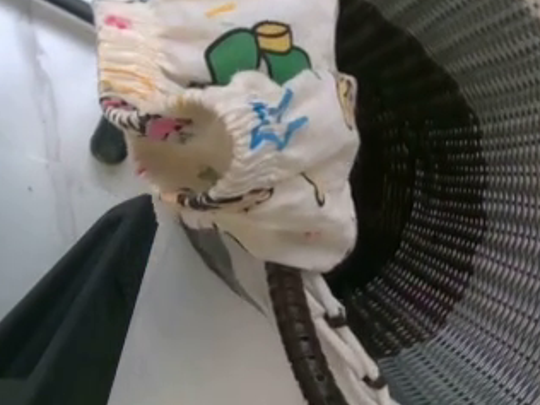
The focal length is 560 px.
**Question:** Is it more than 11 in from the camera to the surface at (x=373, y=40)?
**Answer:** Yes

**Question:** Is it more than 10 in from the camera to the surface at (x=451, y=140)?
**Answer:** Yes

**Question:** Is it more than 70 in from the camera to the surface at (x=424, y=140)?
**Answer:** No

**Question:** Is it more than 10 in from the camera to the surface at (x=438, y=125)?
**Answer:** Yes

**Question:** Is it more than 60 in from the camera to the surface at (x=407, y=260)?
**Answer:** No

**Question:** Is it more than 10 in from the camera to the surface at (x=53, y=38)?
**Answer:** Yes

